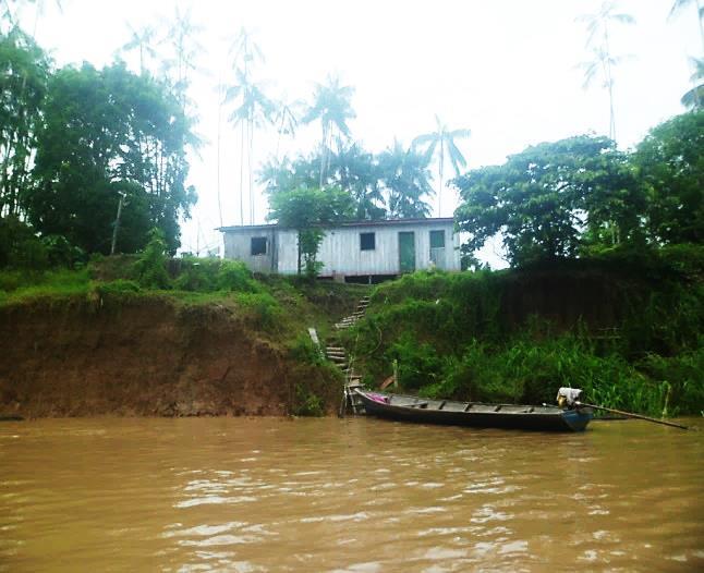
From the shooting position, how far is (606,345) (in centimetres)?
1534

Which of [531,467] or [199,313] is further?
[199,313]

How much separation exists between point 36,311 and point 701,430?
16.9 metres

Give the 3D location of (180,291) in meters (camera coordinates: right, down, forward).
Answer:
(-5.42, 0.15, 16.42)

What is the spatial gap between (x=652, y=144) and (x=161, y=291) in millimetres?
18531

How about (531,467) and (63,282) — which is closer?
(531,467)

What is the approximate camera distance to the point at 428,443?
873cm

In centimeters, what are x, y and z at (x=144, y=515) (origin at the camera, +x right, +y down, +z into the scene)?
(-177, 195, 443)

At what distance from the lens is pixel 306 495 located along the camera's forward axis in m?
5.12

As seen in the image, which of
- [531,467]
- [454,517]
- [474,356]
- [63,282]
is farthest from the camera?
[63,282]

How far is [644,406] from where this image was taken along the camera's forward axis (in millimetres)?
12062

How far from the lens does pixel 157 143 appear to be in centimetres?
2548

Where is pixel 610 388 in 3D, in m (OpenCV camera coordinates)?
(6.32, 2.49, 12.70)

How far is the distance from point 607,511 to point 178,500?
3.85 meters

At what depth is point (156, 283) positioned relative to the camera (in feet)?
56.5

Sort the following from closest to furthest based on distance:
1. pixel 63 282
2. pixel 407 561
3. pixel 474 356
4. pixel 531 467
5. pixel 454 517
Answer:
pixel 407 561 < pixel 454 517 < pixel 531 467 < pixel 474 356 < pixel 63 282

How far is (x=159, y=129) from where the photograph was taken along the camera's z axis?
24.9m

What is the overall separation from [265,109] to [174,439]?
1083 inches

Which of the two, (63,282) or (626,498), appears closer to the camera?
(626,498)

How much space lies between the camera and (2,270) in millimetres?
17844

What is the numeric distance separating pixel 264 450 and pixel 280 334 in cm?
754

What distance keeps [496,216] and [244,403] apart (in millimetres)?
9660

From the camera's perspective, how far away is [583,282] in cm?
1727
